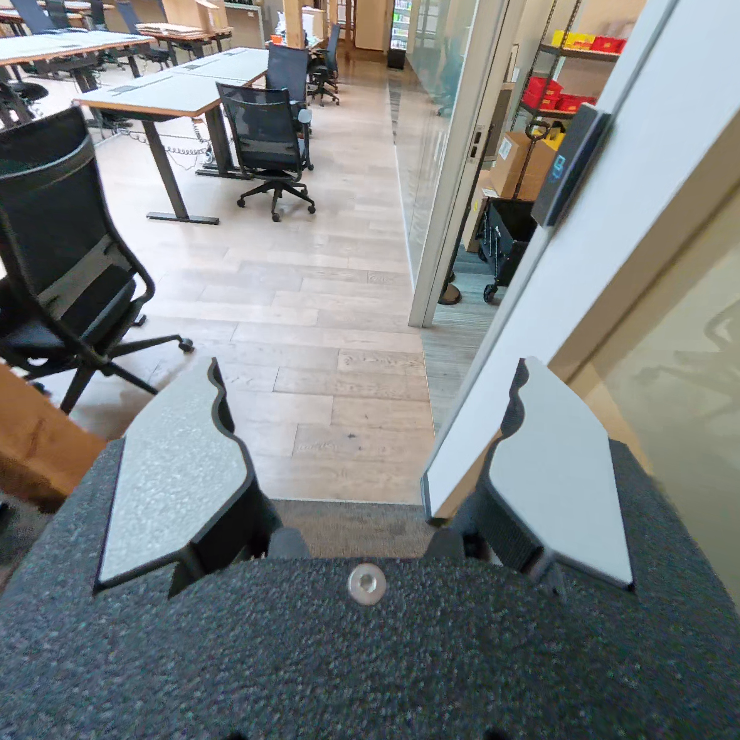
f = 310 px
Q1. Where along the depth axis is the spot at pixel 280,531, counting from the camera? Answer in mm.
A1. 59

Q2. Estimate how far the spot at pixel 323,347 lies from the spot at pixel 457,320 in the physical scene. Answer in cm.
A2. 88.8

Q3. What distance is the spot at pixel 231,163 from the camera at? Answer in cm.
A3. 324.8

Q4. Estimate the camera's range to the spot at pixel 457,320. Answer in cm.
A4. 200.2

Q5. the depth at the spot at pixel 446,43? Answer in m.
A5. 1.497

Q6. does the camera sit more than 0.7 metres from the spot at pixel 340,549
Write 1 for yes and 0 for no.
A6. 1

